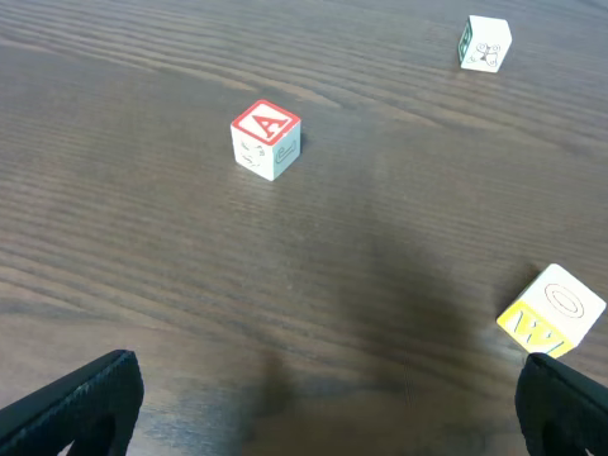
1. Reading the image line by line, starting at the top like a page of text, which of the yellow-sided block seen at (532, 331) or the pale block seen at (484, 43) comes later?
The yellow-sided block.
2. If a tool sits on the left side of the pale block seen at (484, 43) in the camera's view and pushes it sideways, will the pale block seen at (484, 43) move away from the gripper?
Yes.
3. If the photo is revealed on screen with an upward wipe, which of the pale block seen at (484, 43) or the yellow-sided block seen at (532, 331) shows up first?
The yellow-sided block.
